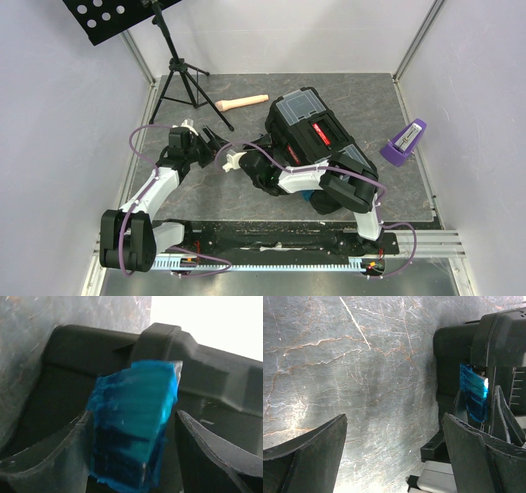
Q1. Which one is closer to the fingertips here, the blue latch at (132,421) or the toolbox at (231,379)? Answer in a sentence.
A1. The blue latch is nearer.

